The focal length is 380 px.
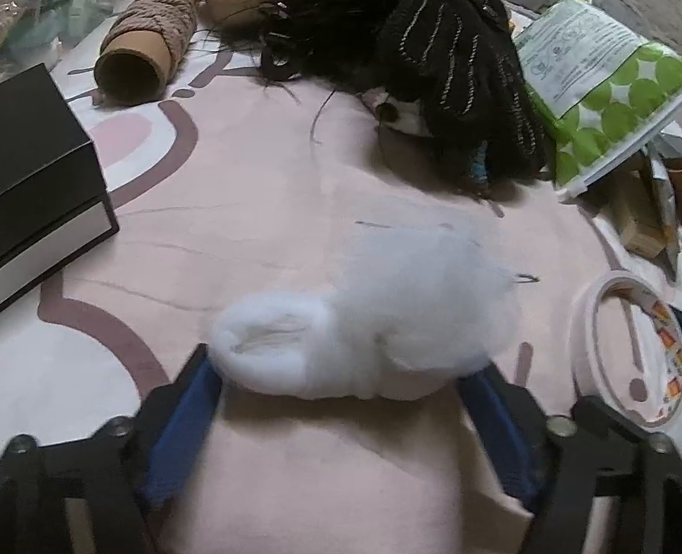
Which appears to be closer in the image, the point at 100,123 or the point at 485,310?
the point at 485,310

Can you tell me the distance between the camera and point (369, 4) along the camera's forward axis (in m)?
0.176

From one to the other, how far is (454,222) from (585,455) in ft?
0.398

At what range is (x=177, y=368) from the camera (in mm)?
111

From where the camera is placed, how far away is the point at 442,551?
9.2 centimetres

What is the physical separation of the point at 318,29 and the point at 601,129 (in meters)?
0.181

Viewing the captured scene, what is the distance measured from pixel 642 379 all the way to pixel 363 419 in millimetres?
147

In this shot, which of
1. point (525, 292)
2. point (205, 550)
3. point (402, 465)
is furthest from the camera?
point (525, 292)

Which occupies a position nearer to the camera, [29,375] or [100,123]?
[29,375]

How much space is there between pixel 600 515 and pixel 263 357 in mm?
148

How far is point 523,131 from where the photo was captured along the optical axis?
16.9 cm

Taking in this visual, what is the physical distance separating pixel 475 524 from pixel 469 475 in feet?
0.059

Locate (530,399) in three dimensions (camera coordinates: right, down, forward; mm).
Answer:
(49, 32, 85)

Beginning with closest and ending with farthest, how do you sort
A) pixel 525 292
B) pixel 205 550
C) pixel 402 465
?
pixel 205 550 → pixel 402 465 → pixel 525 292

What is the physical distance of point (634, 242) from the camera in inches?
7.41

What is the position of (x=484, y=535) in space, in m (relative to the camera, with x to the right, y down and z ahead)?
(0.047, 0.086, 0.097)

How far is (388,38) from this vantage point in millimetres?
136

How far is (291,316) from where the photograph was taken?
0.094 m

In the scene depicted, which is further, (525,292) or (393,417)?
(525,292)

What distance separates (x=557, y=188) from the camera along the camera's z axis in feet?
0.669

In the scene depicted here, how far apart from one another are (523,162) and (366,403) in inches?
5.51

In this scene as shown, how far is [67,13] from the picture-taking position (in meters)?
0.189

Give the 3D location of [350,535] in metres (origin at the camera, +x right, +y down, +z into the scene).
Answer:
(0.003, 0.077, 0.093)
